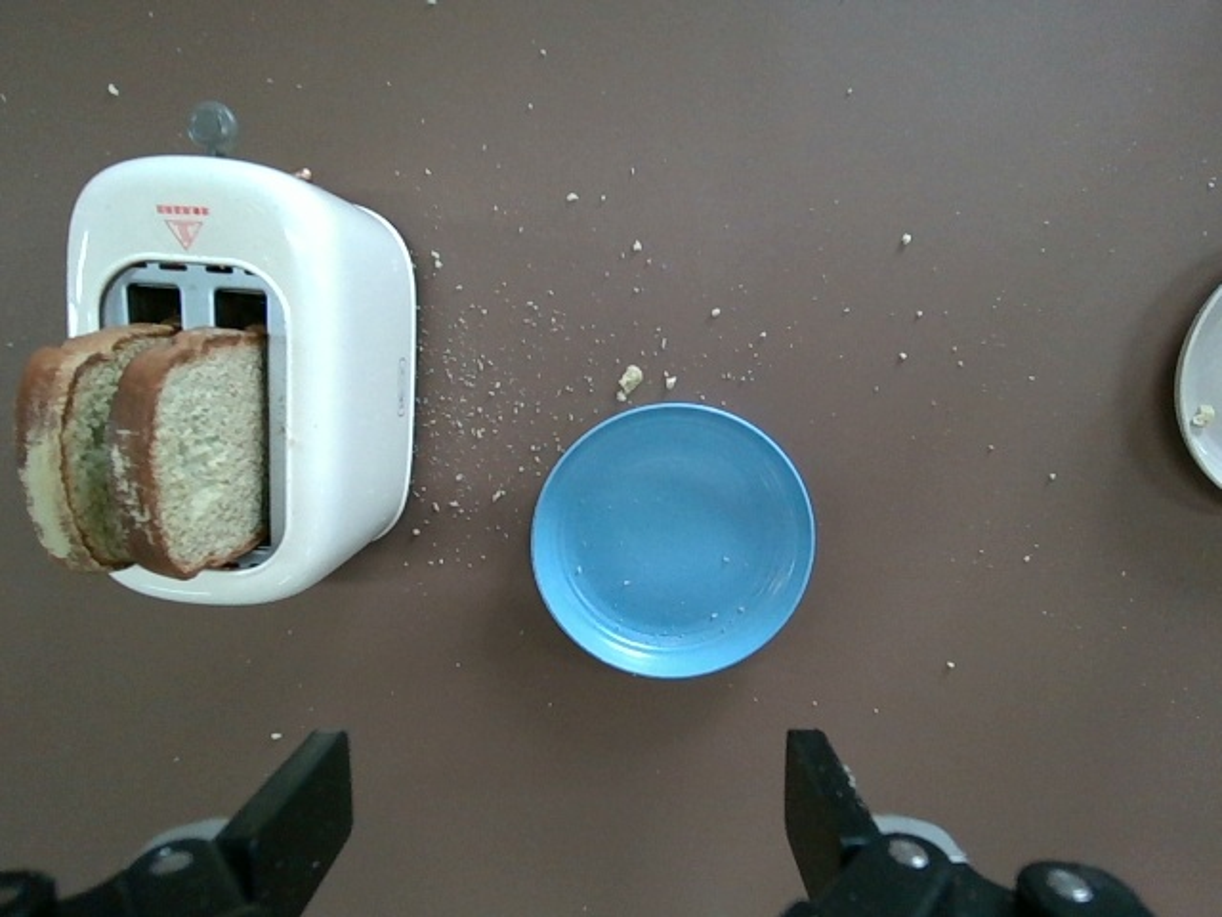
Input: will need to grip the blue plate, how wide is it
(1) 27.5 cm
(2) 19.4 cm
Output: 2
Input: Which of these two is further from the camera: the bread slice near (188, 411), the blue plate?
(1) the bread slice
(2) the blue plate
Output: 2
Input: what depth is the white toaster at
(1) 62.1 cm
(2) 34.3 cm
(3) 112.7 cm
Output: 2
